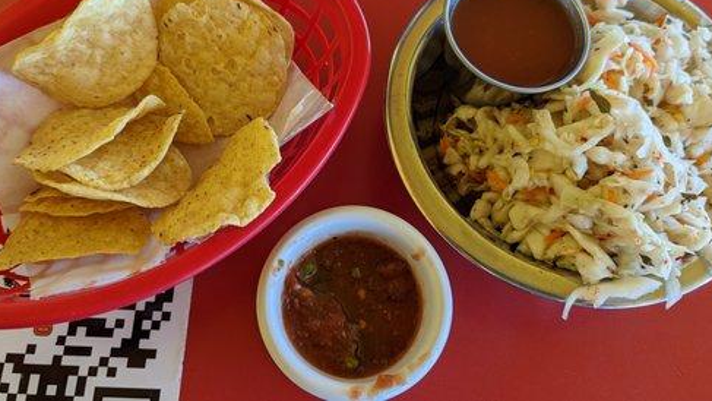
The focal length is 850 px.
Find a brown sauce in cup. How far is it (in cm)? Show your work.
Pixel: (351, 306)
Opposite edges: (351, 233), (353, 378)
Size in the image = sqrt((353 - 351)**2 + (378 - 233)**2) = 145 px
Physical size ~ 6.3 cm
Depth = focal length * physical size / size in the image = 850 * 6.3 / 145 = 36.9 cm
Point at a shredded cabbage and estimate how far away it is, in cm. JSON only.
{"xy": [619, 154], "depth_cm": 36.0}
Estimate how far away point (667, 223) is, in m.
0.363
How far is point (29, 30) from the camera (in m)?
0.385
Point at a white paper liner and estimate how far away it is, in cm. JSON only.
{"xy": [24, 106], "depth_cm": 38.5}
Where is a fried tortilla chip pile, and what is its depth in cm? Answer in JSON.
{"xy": [148, 114], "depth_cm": 38.7}
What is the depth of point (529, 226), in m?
0.372
